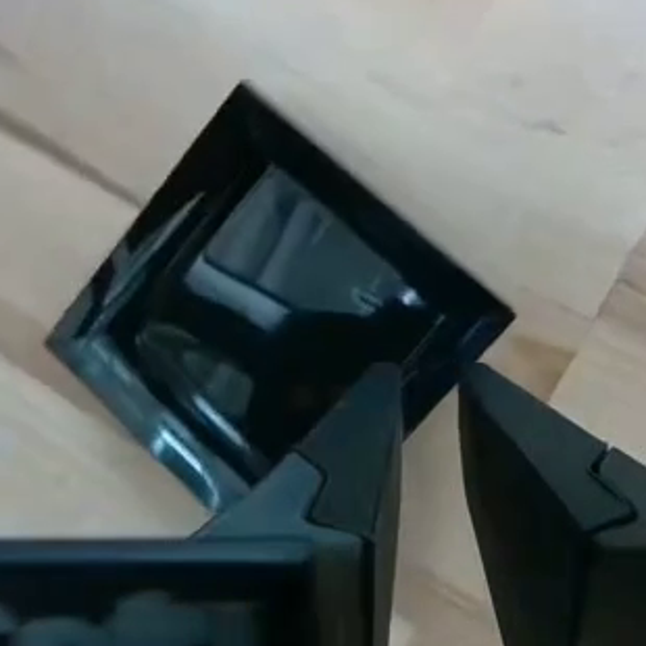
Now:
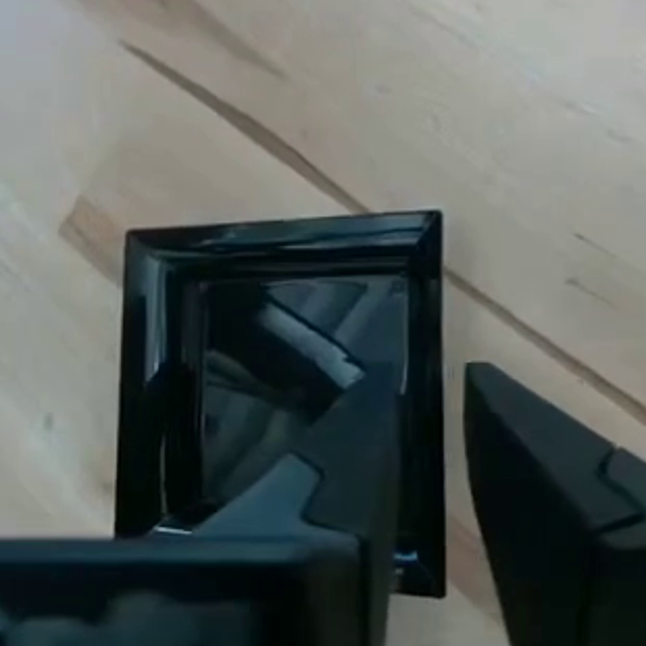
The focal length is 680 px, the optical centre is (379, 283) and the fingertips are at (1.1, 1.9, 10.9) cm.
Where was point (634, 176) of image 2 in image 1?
[349, 127]
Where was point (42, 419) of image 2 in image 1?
out of view
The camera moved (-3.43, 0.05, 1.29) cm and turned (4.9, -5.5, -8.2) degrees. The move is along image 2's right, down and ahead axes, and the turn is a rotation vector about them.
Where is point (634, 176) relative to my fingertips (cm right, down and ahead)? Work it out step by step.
In image 1: (349, 127)
Lens distortion: small
Without the rotation = (349, 127) rotated by (-4.9, 5.5, 8.2) degrees = (432, 189)
Disparity in x = 432 - 634 = -202 px
Pixels from centre = 432 - 379 = 53 px
Depth = (focal length * move right - pixels from centre * move ahead) / disparity = (680 * (-3.43) - 53 * 1.29) / (-202) = (-2332.4 - 68.37) / (-202) = -2400.77 / (-202) = 11.9 cm
Right of the camera = (x - centre x) * depth / focal length = (634 - 379) * 11.9 / 680 = 4.5 cm
Down from the camera = (y - centre y) * depth / focal length = (176 - 283) * 11.9 / 680 = -1.9 cm
Offset = (right, down, depth) - fingertips = (4.5, -1.9, 11.9) - (1.1, 1.9, 10.9) = (3.4, -3.8, 1.0) cm
Between the fingers? no
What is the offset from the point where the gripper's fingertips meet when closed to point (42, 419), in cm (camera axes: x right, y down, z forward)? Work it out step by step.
In image 1: out of view, so can't triangulate
Estimated depth ≈ 15.0 cm
Right of the camera = (x - centre x) * depth / focal length = (42 - 379) * 15.0 / 680 = -7.4 cm
Down from the camera = (y - centre y) * depth / focal length = (419 - 283) * 15.0 / 680 = 3.0 cm
Offset = (right, down, depth) - fingertips = (-7.4, 3.0, 15.0) - (1.1, 1.9, 10.9) = (-8.5, 1.1, 4.1) cm
Between the fingers? no
